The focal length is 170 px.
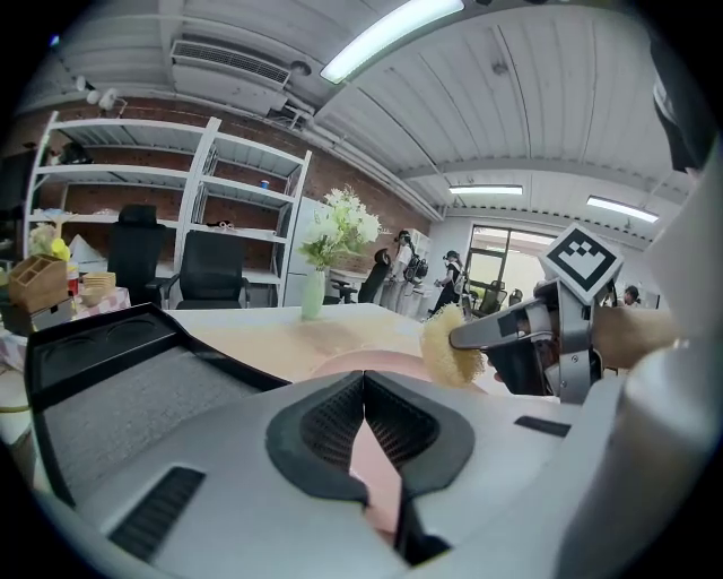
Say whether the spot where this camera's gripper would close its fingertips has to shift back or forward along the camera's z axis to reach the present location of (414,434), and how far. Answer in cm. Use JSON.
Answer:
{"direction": "back", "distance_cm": 4.8}

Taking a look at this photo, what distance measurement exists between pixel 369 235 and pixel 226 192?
1.985 metres

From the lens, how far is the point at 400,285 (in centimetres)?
268.6

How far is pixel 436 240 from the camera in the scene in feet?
13.946

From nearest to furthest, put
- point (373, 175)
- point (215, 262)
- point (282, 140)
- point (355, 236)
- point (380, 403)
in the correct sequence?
point (380, 403)
point (355, 236)
point (215, 262)
point (282, 140)
point (373, 175)

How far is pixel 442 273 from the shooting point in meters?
4.120

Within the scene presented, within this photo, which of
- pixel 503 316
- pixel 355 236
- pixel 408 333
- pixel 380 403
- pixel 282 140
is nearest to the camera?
pixel 380 403

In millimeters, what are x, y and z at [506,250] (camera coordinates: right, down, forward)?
(3309, -865, 3141)

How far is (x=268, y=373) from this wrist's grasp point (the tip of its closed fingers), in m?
0.128

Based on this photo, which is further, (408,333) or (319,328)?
(408,333)

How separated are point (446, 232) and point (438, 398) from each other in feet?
15.792

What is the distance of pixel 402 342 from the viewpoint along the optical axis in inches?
16.09

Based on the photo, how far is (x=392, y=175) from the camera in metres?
2.591

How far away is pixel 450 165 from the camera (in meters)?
2.234

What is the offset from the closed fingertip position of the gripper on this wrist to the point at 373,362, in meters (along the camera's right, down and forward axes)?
(0.012, 0.065, 0.151)

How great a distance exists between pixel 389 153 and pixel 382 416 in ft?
11.083

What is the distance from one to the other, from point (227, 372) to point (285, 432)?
7.43 inches

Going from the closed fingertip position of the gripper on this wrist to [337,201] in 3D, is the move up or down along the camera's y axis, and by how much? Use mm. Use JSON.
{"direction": "up", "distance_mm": 237}

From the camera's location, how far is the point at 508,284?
3.065 metres

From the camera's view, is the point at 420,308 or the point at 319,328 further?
the point at 420,308

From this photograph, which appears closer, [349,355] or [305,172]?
[349,355]

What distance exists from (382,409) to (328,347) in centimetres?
24.3

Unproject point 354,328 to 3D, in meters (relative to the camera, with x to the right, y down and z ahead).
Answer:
(-0.017, 0.102, 0.429)

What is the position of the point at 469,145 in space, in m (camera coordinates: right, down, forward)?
(1.494, -1.977, 1.701)

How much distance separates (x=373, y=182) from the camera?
2.875 meters

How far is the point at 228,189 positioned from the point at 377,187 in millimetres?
2529

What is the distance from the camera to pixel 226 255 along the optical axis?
1127 mm
